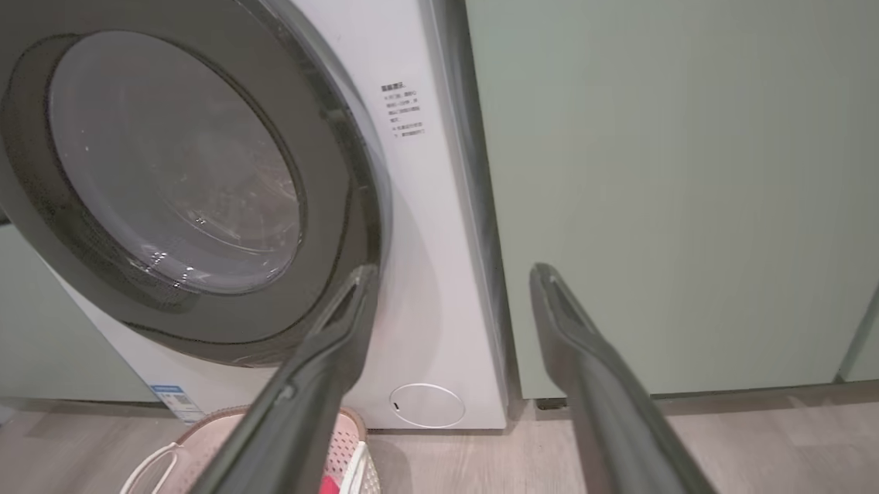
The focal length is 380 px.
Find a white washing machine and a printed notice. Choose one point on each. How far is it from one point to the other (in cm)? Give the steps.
White washing machine: pixel (216, 98), depth ≈ 36.1 cm
Printed notice: pixel (405, 124), depth ≈ 35.1 cm
Gap in the image plane ≈ 18.7 cm
Depth gap = 36.1 - 35.1 = 1.0 cm
Total distance = √(gap in the image plane² + depth gap²) = √(18.7² + 1.0²) = 18.7 cm
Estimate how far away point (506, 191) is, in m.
0.391
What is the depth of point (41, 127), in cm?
40.0
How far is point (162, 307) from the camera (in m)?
0.491
